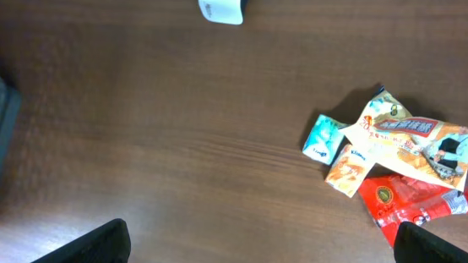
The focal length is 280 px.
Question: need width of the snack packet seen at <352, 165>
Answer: 5.1 centimetres.

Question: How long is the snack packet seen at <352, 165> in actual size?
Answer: 7.5 centimetres.

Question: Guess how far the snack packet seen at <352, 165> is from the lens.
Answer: 45.5 centimetres.

